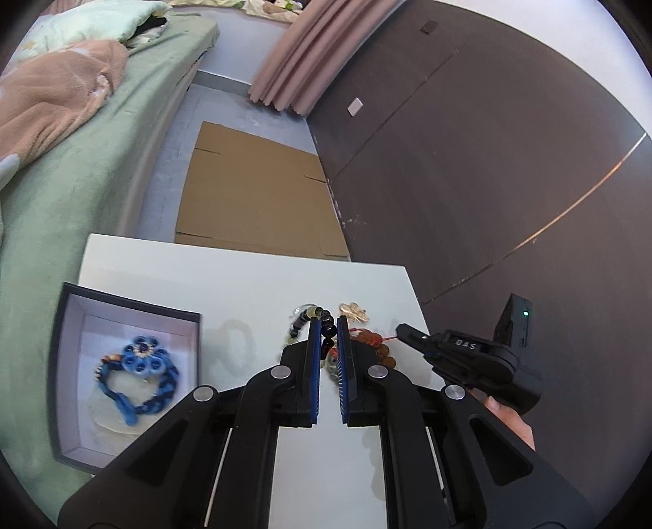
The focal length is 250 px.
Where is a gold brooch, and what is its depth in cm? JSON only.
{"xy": [354, 311], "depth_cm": 30.1}
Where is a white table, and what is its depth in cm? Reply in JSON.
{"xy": [245, 285], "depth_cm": 24.2}
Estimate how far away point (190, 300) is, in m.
0.199
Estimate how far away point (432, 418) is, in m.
0.064
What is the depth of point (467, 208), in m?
0.666
